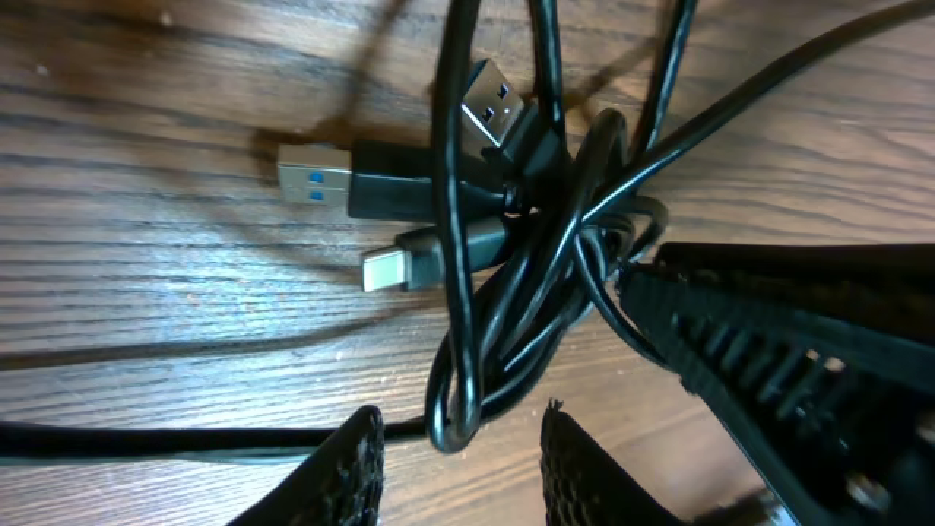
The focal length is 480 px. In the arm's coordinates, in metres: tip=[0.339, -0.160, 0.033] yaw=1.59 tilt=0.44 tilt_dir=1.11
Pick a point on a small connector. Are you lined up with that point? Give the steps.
Small connector: pixel (313, 165)
Spot straight below the gripper: (455, 413)
Error right in the image ≈ -0.016 m
Error up in the image ≈ 0.045 m
Image right, in the arm's axes = (cos(yaw), sin(yaw)) = (cos(1.59), sin(1.59)) = (-0.019, 1.000)
Image up, in the arm's axes = (-sin(yaw), cos(yaw)) = (-1.000, -0.019)
Move = error right · image right + error up · image up = -0.016 · (-0.019, 1.000) + 0.045 · (-1.000, -0.019) = (-0.045, -0.017) m
Target = tip + move = (0.339, -0.160) + (-0.045, -0.017) = (0.294, -0.177) m
Distance to move = √((-0.045)² + (-0.017)²) = 0.048 m
Lined up (within 0.02 m)? 0.048 ≥ 0.02, so no
